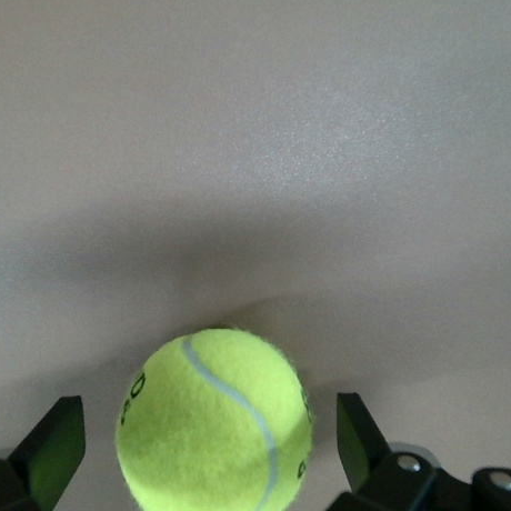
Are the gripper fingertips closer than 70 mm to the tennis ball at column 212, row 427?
Yes.
